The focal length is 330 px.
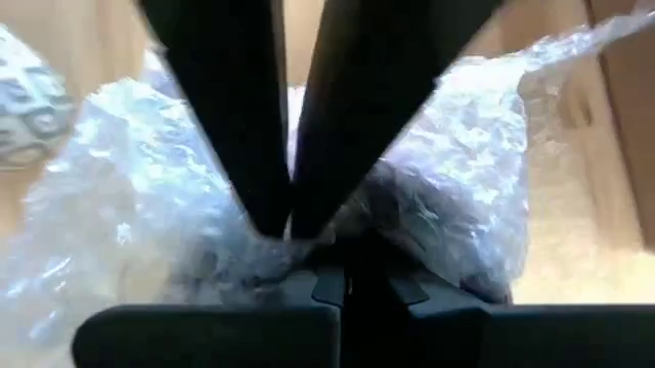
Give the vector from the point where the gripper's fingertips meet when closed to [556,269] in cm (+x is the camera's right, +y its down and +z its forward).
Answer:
(11.6, 2.8, 7.3)

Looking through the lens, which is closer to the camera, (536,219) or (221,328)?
(221,328)

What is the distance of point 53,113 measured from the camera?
0.491ft

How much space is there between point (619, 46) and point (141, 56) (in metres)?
0.252

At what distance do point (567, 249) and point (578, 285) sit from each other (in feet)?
0.068

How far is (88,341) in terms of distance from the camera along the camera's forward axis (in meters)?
0.035

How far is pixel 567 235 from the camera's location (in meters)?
0.183

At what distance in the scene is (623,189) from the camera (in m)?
0.187

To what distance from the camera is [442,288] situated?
0.212 feet

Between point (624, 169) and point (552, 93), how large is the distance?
0.199 feet

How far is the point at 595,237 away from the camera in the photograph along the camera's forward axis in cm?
18.5

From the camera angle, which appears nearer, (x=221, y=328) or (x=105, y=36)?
(x=221, y=328)

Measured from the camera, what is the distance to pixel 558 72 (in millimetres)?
187

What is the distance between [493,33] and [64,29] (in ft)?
0.727

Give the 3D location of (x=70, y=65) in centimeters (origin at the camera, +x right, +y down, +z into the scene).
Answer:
(-12.6, -5.9, 16.1)

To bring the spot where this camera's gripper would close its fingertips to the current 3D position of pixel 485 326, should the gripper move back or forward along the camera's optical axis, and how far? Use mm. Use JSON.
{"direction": "back", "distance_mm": 75}

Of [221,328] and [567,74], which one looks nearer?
[221,328]

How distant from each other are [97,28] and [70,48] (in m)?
0.017

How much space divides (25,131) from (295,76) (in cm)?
12.2

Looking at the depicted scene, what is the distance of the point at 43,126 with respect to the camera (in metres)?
0.148

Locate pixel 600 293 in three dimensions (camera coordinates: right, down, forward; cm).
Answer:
(15.2, 6.1, 18.4)

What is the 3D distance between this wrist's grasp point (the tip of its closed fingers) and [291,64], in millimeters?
106

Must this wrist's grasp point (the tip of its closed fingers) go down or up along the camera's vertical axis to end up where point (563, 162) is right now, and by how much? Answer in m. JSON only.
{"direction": "up", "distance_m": 0.032}

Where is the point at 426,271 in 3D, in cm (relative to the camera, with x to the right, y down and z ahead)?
(2.1, 1.9, 7.2)

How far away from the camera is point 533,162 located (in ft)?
0.602
